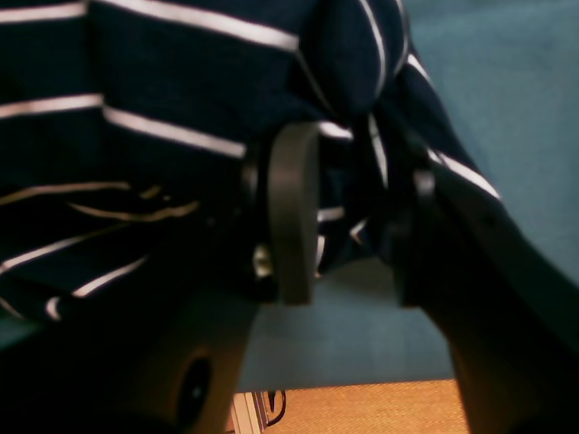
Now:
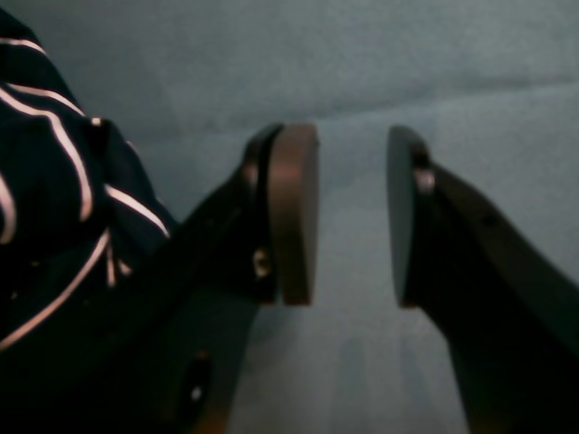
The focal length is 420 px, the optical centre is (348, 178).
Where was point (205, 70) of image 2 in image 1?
out of view
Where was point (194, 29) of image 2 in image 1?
out of view
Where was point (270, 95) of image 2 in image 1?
hidden
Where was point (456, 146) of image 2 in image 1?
[469, 68]
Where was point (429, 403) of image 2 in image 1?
[438, 341]
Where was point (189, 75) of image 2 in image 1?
out of view
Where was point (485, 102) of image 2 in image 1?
[502, 15]
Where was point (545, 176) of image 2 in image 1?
[567, 99]
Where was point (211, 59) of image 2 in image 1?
out of view
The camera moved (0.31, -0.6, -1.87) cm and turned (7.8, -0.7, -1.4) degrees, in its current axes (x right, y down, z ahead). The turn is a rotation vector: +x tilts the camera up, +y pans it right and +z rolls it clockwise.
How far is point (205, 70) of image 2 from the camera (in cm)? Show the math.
In image 1: out of view, so can't triangulate
Estimated depth ~ 22.3 cm
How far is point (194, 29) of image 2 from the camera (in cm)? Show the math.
In image 1: out of view, so can't triangulate
Estimated depth ~ 22.6 cm
